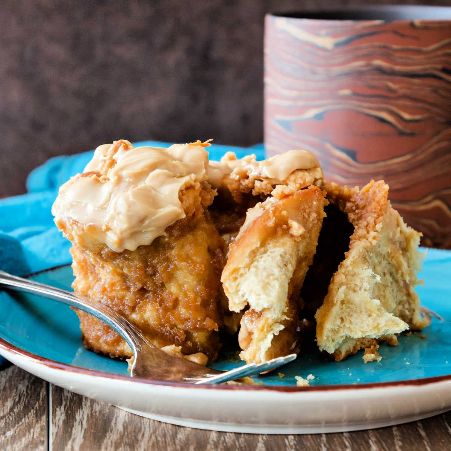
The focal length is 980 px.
What depth would a depth sensor at the camera report for the iced cinnamon roll at (146, 246)? No need to be exact.
12 inches.

